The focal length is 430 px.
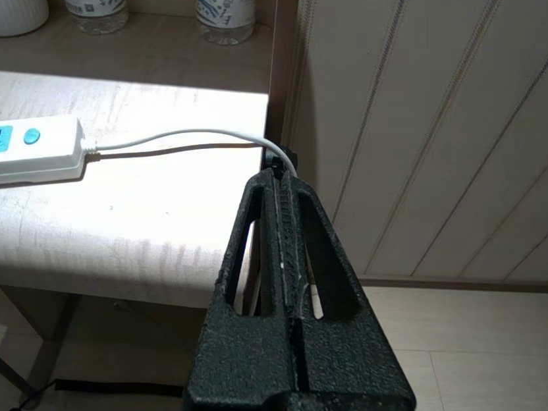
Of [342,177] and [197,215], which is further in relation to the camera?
[342,177]

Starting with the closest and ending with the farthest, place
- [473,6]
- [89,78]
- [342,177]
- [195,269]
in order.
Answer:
[195,269], [89,78], [473,6], [342,177]

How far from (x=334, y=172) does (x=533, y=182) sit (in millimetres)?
359

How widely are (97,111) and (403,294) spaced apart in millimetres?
937

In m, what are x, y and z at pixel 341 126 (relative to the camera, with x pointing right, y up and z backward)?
(0.111, 0.131, -0.723)

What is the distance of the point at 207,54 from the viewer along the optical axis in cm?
48.8

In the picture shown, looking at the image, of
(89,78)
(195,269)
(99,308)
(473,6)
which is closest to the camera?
(195,269)

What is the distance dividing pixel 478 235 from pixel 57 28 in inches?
34.32

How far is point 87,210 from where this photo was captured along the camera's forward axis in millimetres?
328

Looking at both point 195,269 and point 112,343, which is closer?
point 195,269

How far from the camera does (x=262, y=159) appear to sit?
38.3cm

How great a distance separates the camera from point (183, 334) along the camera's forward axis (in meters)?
0.991

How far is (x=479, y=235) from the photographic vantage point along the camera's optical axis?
94.9 cm

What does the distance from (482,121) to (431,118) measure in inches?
3.08

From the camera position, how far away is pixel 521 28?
587mm

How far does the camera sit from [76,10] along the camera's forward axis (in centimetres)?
48.2

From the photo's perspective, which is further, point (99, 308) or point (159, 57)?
point (99, 308)

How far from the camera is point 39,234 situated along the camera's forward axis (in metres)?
0.311

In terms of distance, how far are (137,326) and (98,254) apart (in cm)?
76.1

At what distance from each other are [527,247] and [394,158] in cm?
43.5

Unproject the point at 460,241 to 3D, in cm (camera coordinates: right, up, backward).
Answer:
(40.1, -7.8, -96.4)

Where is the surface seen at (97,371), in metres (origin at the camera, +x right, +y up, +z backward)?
(-0.392, -0.369, -0.929)

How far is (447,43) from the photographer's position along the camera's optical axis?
1.981 ft
